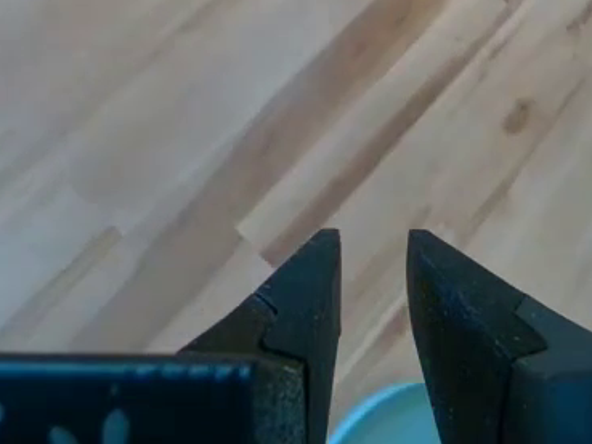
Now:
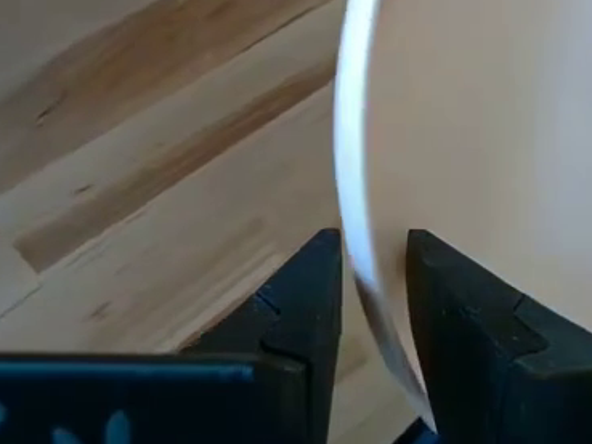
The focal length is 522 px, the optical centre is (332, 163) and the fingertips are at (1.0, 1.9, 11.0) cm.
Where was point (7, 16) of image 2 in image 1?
[229, 89]
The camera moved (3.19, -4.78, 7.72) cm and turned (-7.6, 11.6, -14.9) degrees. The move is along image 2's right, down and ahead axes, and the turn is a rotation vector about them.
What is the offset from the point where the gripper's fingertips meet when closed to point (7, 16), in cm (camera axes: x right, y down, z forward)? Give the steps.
Same point in image 1: (229, 89)
Lens distortion: small
Without the rotation = (229, 89) rotated by (7.6, -11.6, 14.9) degrees = (144, -31)
Disparity in x = 144 - 7 = 137 px
Pixels from centre = 144 - 332 = -188 px
Depth = (focal length · move right - pixels from centre · move ahead) / disparity = (522 · 3.19 - (-188) · 7.72) / 137 = (1665.18 - (-1451.36)) / 137 = 3116.54 / 137 = 22.7 cm
Right of the camera ≈ -14.3 cm
Down from the camera ≈ -6.5 cm
Offset = (right, down, depth) - fingertips = (-14.3, -6.5, 22.7) - (1.0, 1.9, 11.0) = (-15.3, -8.4, 11.7) cm
Is that point where the fingertips would close? no
